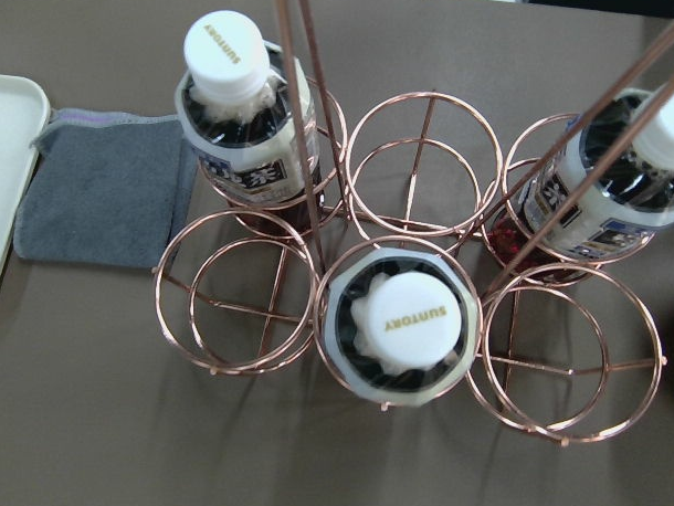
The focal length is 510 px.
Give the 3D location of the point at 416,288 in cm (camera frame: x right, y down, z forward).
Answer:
(2.5, 1.1, 16.1)

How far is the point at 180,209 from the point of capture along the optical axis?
39.8cm

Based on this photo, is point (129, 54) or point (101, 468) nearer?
point (101, 468)

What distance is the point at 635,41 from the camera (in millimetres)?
424

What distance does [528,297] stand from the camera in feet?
1.228

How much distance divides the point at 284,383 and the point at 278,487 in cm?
6.9

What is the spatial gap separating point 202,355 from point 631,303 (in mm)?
314

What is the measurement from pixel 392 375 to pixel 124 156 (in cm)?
31.6

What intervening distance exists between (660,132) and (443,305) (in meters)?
0.104

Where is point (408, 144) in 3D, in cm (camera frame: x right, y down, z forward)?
(5.7, -8.7, 41.1)

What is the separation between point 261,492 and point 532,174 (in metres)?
0.271

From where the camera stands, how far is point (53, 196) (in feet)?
1.303

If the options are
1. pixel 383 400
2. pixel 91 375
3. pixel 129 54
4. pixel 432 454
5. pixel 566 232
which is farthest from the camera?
pixel 129 54

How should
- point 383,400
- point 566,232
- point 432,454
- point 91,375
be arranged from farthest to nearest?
point 91,375 → point 432,454 → point 566,232 → point 383,400

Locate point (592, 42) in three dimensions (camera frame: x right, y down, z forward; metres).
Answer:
(0.212, -0.175, 0.426)

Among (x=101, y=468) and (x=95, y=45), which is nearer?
(x=101, y=468)

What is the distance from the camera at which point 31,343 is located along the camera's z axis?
38.1 cm

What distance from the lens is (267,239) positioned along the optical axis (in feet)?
1.258

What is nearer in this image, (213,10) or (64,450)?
(64,450)

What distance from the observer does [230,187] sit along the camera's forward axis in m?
0.273

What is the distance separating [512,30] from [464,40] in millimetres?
41

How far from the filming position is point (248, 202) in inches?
11.20

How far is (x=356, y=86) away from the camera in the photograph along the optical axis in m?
0.425
